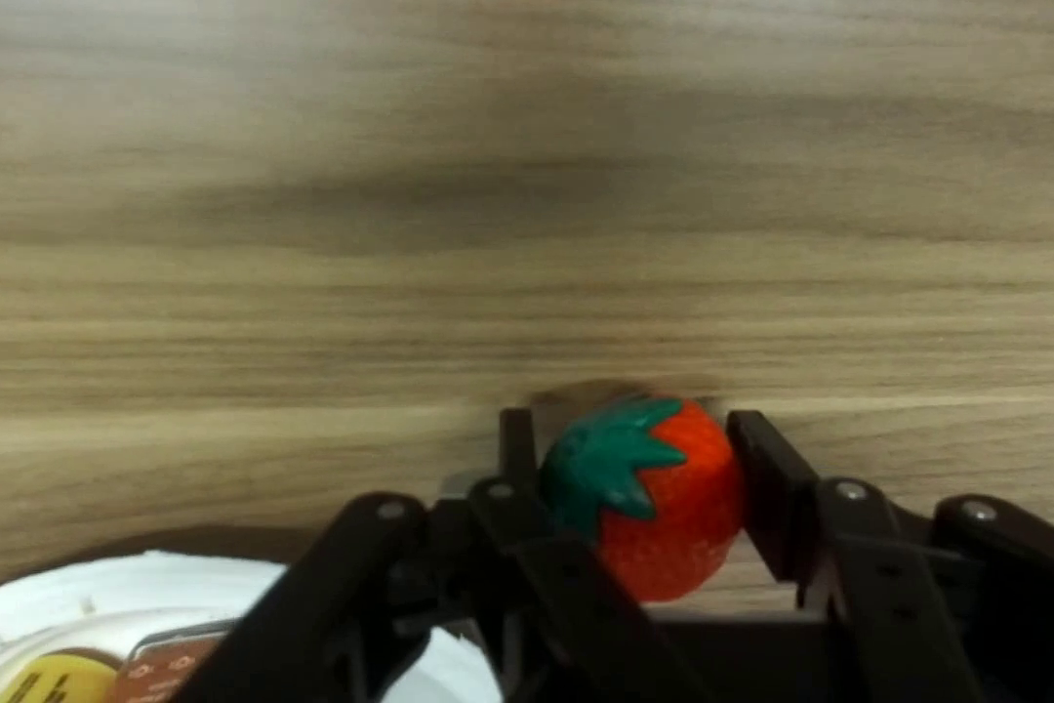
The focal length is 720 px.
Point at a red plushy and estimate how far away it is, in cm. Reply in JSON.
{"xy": [670, 509], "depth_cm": 13.9}
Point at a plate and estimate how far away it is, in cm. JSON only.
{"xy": [120, 579], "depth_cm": 17.3}
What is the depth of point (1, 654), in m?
0.182
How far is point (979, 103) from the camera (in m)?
0.154
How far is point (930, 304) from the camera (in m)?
0.172
